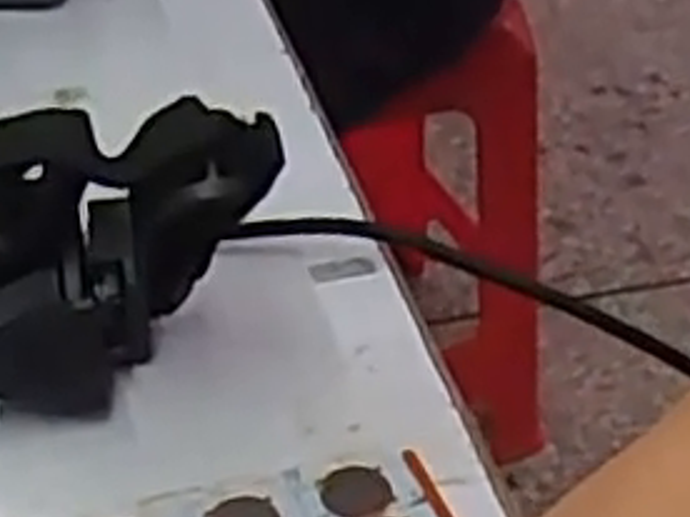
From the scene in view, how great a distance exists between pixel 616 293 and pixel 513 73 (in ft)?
1.480

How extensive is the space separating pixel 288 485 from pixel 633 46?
1672 millimetres

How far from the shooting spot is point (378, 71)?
1060 mm

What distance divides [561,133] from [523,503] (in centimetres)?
54.8

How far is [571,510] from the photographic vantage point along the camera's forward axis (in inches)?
10.79

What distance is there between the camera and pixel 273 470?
38.5 cm

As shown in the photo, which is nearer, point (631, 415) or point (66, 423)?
point (66, 423)

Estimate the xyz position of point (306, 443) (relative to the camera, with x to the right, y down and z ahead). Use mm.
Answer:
(-10, 49, 393)

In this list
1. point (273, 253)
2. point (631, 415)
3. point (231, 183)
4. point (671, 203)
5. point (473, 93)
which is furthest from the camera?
point (671, 203)

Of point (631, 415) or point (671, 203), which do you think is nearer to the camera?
point (631, 415)

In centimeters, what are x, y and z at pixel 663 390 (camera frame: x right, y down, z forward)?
(32.2, 13.4, 149.7)

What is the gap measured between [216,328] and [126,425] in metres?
0.048

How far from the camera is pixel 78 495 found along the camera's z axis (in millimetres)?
377

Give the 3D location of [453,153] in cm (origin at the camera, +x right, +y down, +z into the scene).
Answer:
(11.2, -10.9, 152.6)

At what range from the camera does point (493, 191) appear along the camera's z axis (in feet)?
4.327

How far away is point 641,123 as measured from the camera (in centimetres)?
179.5

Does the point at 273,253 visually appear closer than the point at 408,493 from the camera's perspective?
No

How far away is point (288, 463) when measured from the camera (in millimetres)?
386

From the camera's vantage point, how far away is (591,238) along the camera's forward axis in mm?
1650

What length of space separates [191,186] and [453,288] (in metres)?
1.214

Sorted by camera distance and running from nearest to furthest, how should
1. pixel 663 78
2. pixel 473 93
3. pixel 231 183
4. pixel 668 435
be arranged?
pixel 668 435 < pixel 231 183 < pixel 473 93 < pixel 663 78

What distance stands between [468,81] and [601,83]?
75.6cm

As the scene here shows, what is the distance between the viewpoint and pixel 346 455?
1.267 feet
